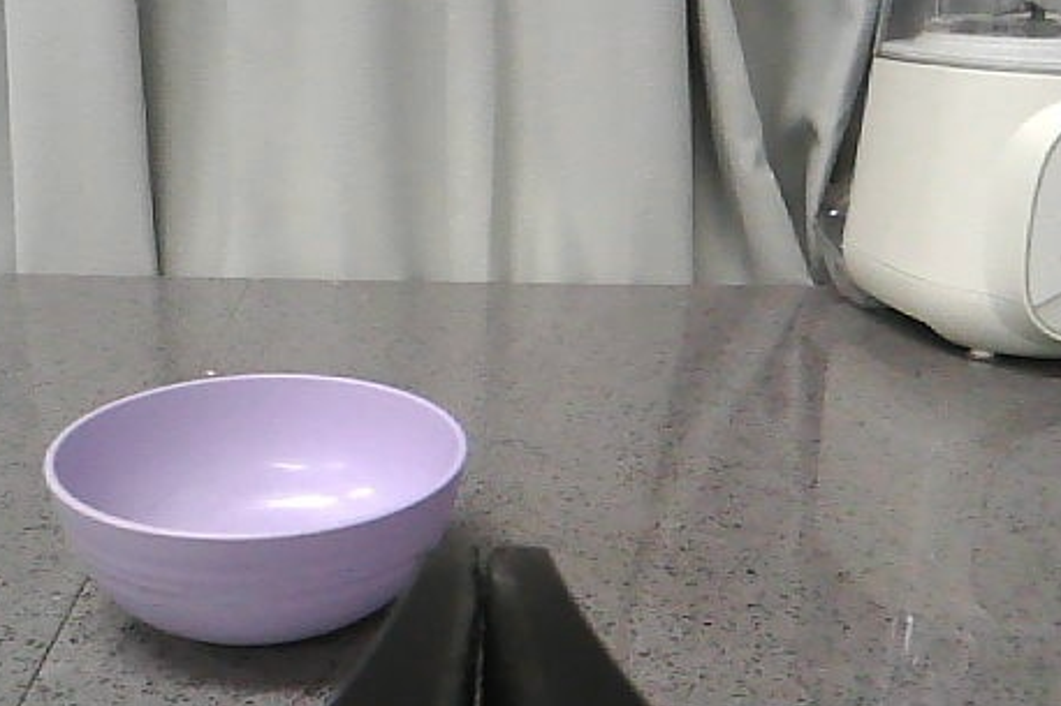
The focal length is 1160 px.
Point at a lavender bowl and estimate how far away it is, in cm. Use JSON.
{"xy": [246, 508], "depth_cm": 42.8}
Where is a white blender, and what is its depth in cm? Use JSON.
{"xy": [1038, 195], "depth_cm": 61.7}
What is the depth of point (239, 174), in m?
0.81
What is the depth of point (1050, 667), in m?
0.38
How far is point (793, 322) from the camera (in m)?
0.76
